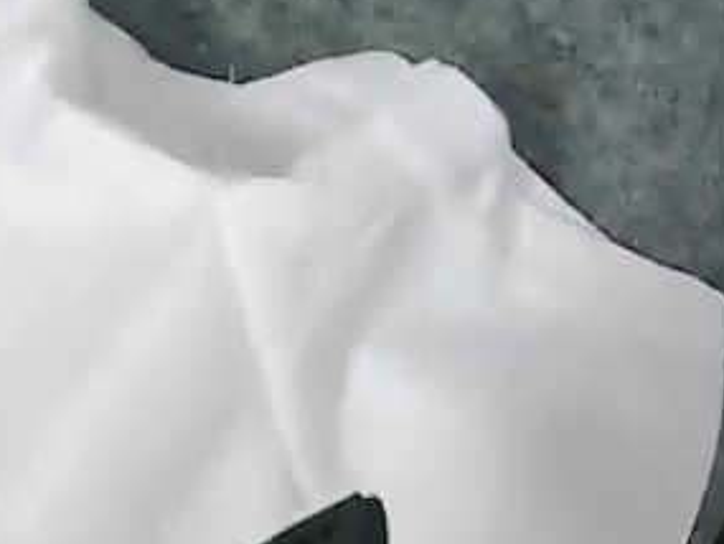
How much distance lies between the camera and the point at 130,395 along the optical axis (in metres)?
0.215

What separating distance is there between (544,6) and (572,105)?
0.020 meters

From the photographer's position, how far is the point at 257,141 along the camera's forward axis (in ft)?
0.696

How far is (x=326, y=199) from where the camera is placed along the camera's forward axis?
0.212 m

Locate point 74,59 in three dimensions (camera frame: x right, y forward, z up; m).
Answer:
(-0.049, 0.205, 0.036)

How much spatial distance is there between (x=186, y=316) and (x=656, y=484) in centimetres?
10.4

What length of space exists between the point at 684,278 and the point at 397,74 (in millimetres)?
73

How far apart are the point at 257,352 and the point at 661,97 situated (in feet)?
0.314

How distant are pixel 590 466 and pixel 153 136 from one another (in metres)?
0.109

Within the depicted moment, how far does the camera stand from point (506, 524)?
0.764ft

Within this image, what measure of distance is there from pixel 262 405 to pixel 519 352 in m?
0.052

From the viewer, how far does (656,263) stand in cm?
23.4

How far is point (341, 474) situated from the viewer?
0.223 metres

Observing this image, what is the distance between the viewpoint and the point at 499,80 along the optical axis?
0.225 m

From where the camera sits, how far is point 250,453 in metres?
0.220

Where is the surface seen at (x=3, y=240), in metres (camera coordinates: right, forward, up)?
(-0.062, 0.207, 0.005)

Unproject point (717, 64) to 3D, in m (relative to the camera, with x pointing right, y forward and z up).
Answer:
(0.073, 0.234, 0.042)

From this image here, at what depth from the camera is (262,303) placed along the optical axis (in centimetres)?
21.5
